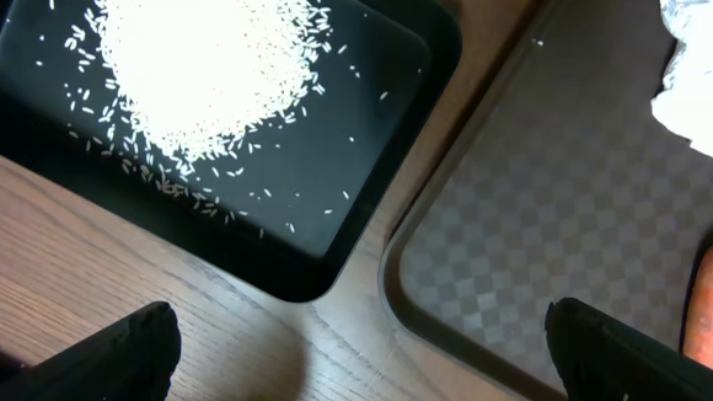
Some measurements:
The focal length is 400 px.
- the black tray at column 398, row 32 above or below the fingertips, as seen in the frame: above
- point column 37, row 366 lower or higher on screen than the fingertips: lower
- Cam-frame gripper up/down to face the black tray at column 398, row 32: up
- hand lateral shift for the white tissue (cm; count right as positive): 21.1
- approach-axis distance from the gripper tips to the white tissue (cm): 16.8
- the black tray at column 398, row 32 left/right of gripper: right
